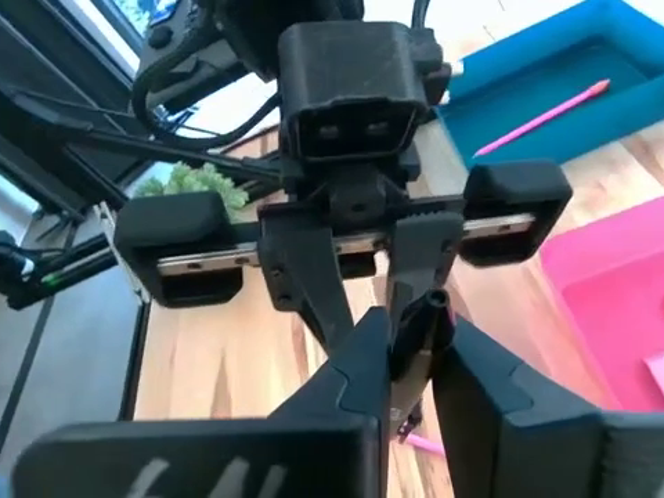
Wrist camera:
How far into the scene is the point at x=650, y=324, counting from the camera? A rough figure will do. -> ~35cm
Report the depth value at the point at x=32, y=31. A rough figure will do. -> ~253cm
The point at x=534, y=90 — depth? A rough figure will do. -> ~57cm
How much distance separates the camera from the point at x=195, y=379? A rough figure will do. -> ~54cm
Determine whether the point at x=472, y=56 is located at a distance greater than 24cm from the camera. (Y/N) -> Y
